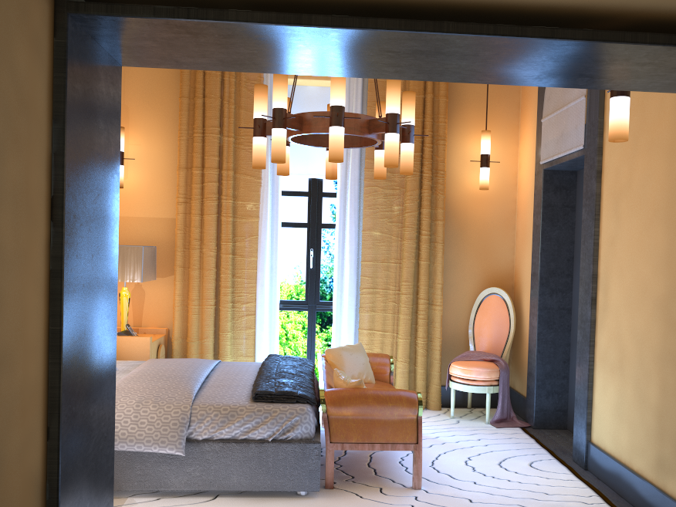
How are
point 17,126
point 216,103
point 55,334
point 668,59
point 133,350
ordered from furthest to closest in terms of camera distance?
point 216,103 → point 133,350 → point 668,59 → point 55,334 → point 17,126

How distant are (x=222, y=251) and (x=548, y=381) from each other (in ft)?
9.91

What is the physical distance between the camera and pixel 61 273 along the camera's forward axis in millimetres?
2073

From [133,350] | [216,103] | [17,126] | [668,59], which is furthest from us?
[216,103]

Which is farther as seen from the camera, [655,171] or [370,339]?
[370,339]

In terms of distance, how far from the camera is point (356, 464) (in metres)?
4.53

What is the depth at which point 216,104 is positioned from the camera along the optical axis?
6103 millimetres

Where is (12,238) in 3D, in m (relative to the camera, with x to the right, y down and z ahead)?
(-0.85, -0.04, 1.82)

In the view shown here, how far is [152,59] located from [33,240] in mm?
911

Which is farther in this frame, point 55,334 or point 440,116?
point 440,116

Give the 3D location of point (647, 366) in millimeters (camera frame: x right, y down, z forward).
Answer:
(1761, 646, 3827)

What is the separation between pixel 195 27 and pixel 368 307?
431 cm

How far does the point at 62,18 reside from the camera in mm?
2069

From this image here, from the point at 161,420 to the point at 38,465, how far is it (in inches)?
72.9

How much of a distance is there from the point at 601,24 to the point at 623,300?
7.75ft

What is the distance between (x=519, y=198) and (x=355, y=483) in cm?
332

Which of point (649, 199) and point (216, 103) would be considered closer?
point (649, 199)

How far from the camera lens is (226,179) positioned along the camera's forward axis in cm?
612

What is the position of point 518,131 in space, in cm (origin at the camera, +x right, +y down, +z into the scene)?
(170, -115, 642)

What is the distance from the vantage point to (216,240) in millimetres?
6135

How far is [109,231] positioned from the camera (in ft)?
8.30

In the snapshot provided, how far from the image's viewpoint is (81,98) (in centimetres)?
220

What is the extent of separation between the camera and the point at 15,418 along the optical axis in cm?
185
